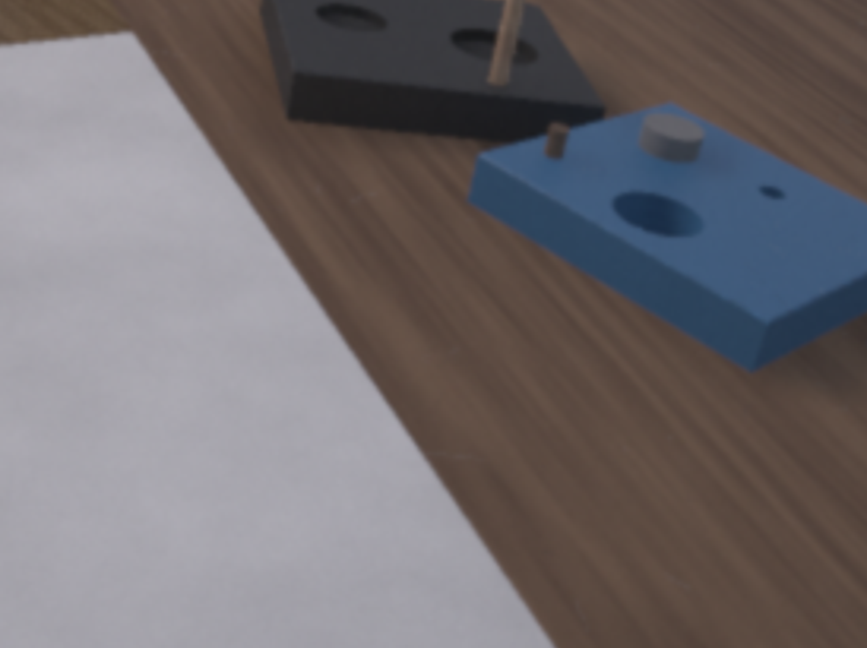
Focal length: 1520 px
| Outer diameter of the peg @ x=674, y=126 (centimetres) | 1.6 |
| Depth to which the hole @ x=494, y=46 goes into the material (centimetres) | 0.4 |
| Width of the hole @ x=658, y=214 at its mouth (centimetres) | 2.2 |
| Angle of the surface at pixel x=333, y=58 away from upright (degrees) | 89 |
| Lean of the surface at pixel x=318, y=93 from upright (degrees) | 0 |
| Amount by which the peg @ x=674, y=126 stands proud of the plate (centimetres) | 0.6 |
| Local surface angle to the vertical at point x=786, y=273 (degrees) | 90 |
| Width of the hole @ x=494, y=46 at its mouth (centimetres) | 2.5 |
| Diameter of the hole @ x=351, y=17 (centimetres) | 2.0 |
